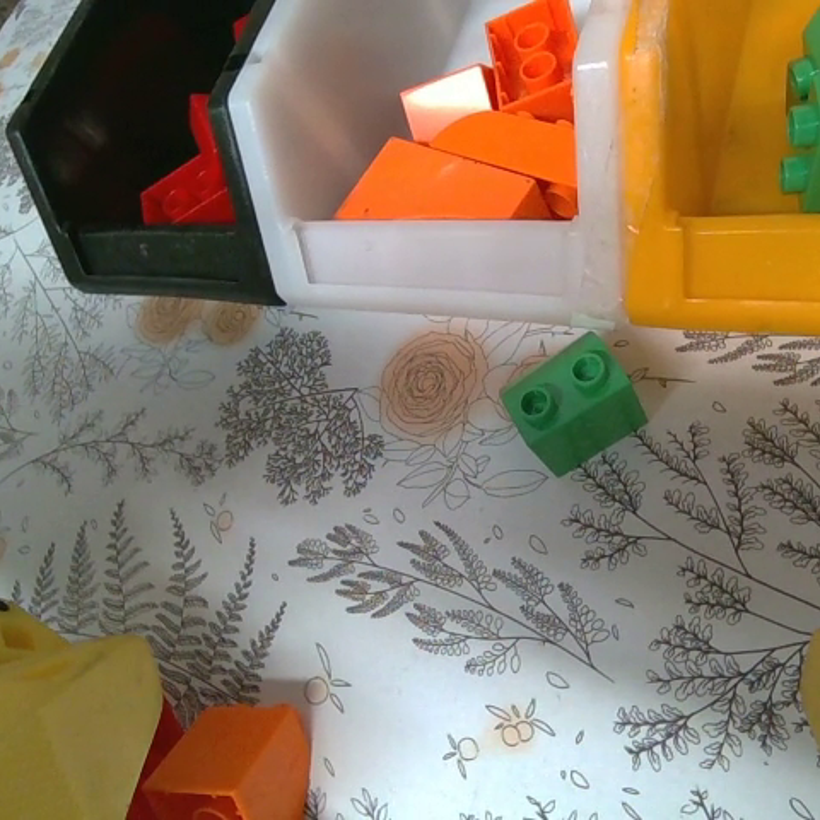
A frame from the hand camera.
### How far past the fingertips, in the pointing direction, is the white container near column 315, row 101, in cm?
17.3 centimetres

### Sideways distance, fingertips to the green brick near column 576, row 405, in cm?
right by 2.6 centimetres

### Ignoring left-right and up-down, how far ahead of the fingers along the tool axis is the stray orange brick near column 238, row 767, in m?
0.048 metres

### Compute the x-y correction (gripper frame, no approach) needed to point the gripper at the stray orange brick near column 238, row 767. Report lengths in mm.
left by 62 millimetres, down by 87 millimetres

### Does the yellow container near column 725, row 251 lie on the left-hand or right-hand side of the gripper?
right

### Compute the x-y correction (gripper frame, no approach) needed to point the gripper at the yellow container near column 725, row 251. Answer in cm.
right by 6.0 centimetres, up by 3.9 centimetres

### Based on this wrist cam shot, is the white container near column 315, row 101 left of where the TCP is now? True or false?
true

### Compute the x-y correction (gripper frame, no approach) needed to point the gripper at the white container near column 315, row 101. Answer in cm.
left by 5.2 centimetres, up by 7.1 centimetres

